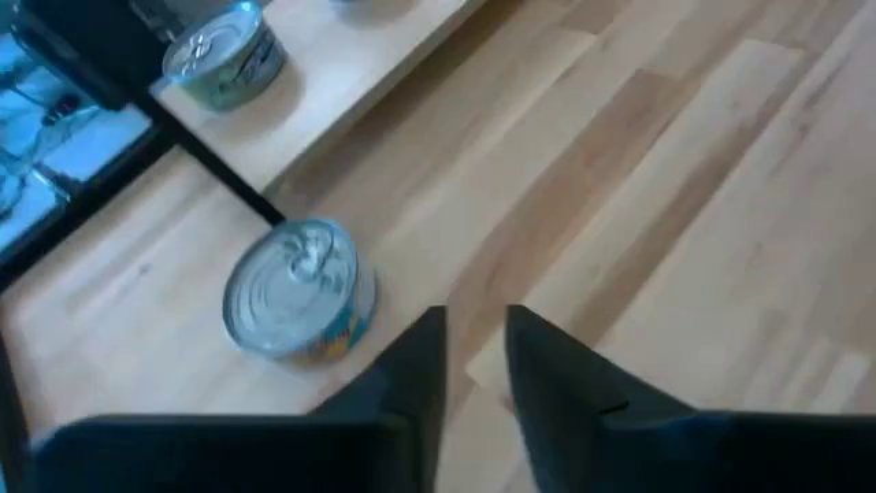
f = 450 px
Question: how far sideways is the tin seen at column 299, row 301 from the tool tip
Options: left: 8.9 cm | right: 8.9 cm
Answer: left: 8.9 cm

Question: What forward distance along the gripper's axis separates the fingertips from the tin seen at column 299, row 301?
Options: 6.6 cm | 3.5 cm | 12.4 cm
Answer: 12.4 cm

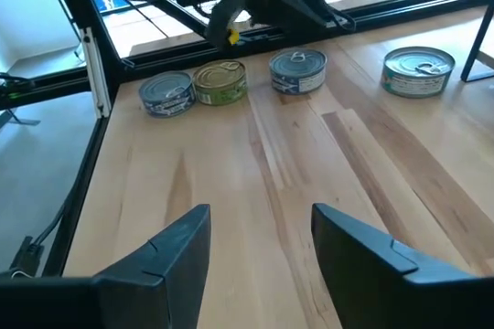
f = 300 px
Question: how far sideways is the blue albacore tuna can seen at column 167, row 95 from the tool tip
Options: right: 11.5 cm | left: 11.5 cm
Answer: left: 11.5 cm

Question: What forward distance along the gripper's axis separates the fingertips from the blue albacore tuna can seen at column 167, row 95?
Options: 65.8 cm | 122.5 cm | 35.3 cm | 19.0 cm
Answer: 35.3 cm

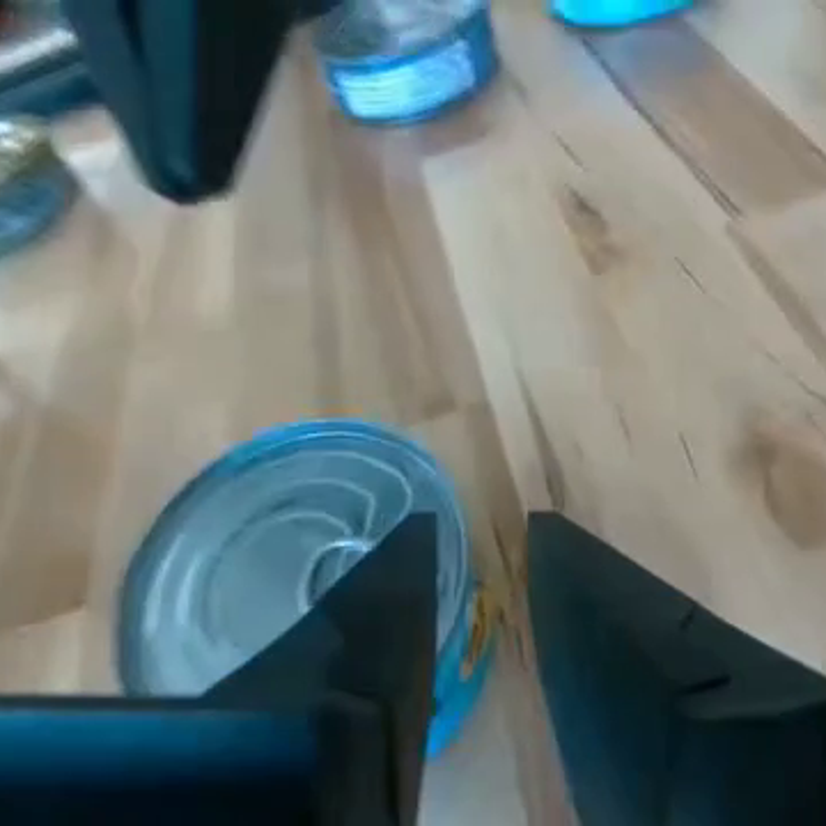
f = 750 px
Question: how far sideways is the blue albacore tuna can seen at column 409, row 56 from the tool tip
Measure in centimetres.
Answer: left: 1.7 cm

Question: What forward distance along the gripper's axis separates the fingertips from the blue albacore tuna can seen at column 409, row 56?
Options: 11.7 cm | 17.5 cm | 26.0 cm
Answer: 26.0 cm

